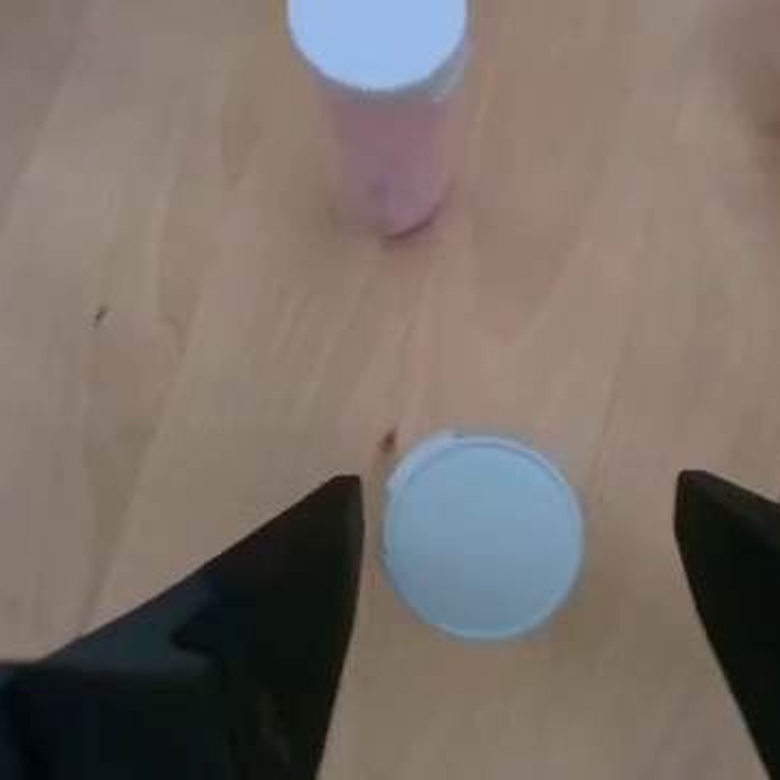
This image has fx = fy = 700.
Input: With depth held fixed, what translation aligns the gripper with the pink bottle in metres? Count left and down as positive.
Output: 0.021, -0.066
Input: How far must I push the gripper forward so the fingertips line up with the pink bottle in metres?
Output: 0.010
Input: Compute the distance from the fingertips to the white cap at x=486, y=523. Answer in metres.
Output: 0.022
